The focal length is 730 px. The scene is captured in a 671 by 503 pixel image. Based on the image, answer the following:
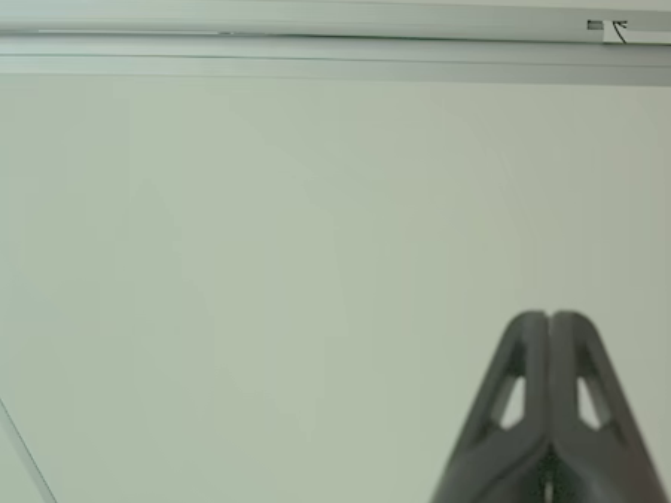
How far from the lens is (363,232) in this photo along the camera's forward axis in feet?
2.666

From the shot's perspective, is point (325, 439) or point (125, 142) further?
point (325, 439)

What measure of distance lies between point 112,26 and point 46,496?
74.5 centimetres

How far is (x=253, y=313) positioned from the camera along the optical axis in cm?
91.6

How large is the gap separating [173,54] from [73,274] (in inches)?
12.66

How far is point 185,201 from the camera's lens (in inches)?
33.68

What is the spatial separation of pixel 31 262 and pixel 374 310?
393 millimetres

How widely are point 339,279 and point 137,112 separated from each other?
0.258 m

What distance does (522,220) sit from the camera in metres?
0.748

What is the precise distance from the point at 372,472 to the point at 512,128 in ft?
1.784

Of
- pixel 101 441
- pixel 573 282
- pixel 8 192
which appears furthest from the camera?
pixel 101 441

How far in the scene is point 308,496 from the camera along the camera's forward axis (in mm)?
1077

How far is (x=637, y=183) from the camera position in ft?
2.253

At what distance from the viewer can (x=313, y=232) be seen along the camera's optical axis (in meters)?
0.831

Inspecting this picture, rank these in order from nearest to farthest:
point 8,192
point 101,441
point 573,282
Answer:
1. point 573,282
2. point 8,192
3. point 101,441

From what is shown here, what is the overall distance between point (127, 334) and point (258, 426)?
0.645 ft

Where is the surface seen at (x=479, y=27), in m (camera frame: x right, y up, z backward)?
(0.127, 0.204, -0.660)

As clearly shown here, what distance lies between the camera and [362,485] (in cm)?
104.0

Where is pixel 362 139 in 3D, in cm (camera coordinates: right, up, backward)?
(2.8, 11.3, -75.3)

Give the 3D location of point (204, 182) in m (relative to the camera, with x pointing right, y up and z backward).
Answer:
(-0.129, 0.072, -0.835)

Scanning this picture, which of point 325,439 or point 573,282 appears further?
point 325,439

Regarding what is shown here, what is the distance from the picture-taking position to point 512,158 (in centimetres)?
71.4

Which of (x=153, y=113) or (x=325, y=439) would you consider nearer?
(x=153, y=113)
